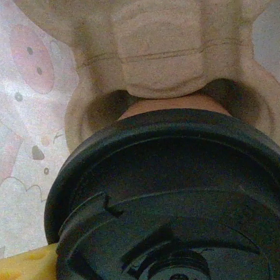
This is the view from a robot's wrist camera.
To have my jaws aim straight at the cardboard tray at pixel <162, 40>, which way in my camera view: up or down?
Up.
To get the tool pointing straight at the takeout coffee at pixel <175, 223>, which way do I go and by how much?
0.1 cm left, 3.0 cm up.
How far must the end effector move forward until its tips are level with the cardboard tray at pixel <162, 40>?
4.2 cm.
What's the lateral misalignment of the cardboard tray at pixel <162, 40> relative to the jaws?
0.6 cm left.
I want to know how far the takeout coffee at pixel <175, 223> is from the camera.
6.4 cm.
